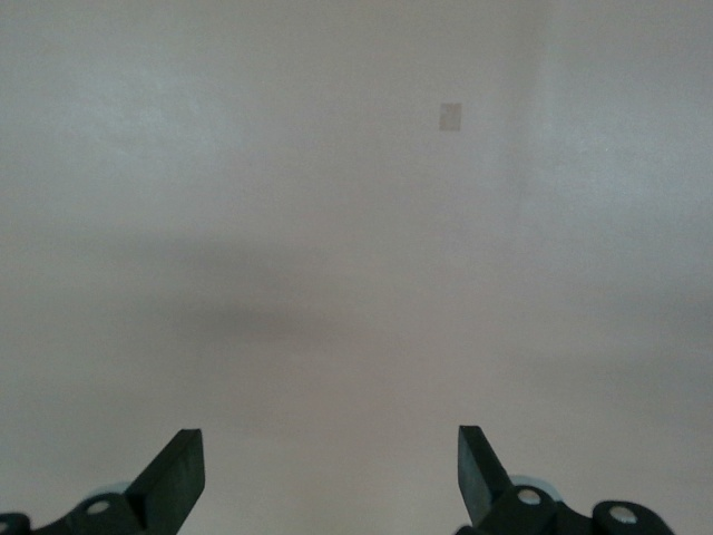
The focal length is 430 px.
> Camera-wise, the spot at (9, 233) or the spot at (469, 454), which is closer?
the spot at (469, 454)
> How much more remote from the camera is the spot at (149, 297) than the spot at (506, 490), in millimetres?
431 mm
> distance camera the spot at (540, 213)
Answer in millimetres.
486 mm
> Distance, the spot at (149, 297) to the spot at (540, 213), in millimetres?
483 mm
